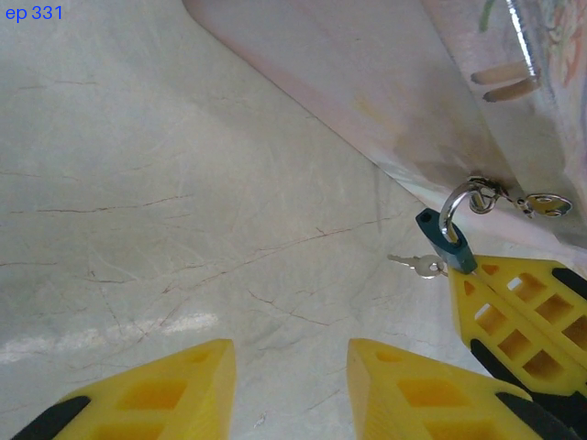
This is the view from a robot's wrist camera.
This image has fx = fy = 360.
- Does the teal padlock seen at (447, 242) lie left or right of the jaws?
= right
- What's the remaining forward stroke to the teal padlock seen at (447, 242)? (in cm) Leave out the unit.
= 5.8
